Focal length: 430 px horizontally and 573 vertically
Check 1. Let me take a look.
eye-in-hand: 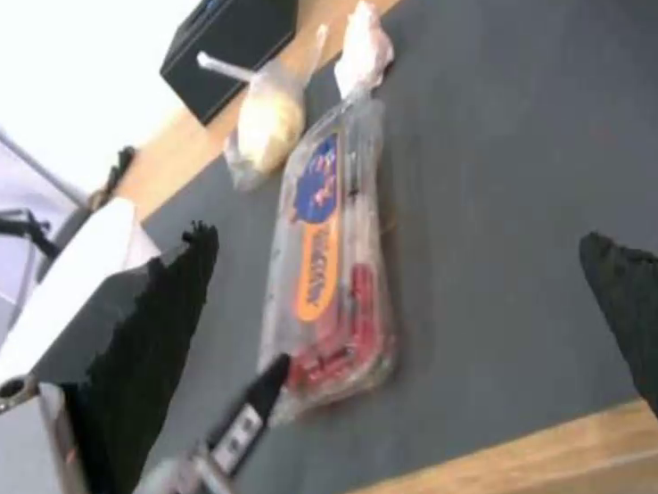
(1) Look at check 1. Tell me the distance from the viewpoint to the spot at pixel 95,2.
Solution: approx. 81.6 centimeters
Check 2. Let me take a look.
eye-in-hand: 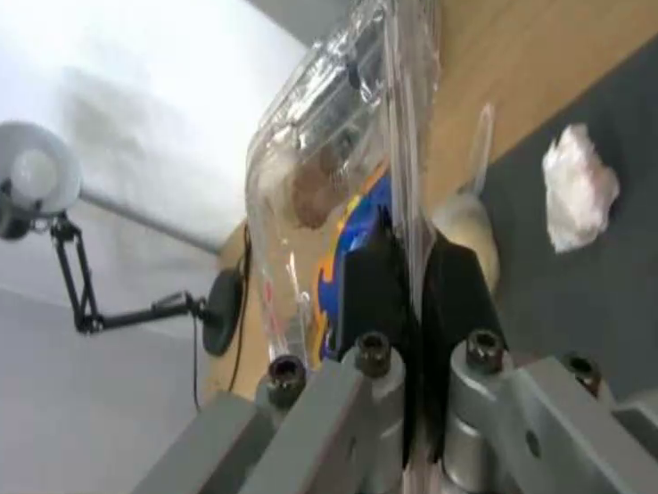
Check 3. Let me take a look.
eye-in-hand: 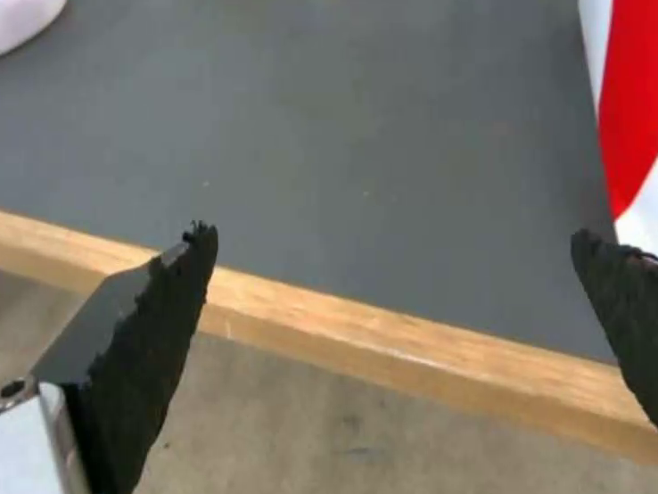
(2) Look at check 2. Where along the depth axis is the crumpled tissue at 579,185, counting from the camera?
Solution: approx. 34.5 centimeters
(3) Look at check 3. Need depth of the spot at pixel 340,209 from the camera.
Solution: approx. 25.8 centimeters
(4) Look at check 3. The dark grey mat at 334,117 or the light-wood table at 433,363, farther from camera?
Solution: the dark grey mat
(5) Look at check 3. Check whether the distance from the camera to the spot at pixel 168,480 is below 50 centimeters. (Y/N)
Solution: N
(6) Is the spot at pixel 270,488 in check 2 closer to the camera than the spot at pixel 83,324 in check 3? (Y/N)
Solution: Y
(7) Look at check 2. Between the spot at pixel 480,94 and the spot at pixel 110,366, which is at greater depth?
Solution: the spot at pixel 110,366
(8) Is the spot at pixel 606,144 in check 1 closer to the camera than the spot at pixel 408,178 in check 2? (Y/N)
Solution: N
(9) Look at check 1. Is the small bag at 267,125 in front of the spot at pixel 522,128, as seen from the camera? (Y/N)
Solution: N
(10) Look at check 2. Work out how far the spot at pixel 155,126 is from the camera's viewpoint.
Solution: approx. 83.6 centimeters
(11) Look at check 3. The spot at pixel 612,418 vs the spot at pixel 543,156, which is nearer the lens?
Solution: the spot at pixel 612,418
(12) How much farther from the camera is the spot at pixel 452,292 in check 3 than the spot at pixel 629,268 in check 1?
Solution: 12.1 centimeters
